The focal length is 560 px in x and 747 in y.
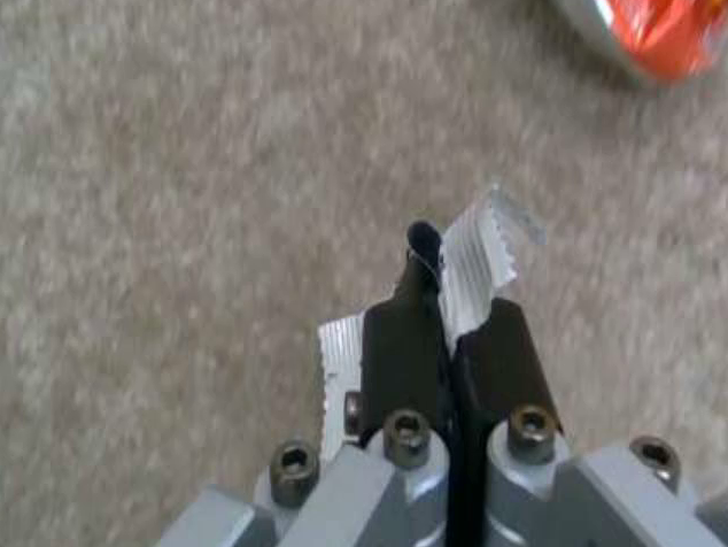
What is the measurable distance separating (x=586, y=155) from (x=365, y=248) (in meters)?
0.072

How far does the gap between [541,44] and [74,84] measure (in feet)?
0.482

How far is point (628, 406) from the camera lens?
155mm

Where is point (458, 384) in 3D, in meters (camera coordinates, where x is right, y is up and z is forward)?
(0.019, -0.016, 0.109)

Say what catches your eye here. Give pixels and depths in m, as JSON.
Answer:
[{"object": "small silver serrated wrapper scrap", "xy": [481, 261], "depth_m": 0.123}]

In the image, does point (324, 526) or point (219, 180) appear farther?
point (219, 180)

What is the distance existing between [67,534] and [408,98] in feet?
0.442

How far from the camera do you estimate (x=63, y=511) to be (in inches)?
5.97

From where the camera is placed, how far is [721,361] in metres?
0.157

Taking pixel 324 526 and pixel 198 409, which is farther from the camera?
pixel 198 409

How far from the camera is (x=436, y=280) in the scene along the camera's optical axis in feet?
0.411

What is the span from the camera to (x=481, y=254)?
0.404 feet

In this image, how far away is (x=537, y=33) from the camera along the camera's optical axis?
177mm

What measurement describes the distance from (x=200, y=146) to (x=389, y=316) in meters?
0.084

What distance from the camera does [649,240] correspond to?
0.164 metres

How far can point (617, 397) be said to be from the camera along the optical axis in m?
0.156

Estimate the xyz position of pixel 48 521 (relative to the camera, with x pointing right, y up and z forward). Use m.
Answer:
(-0.086, -0.050, 0.151)
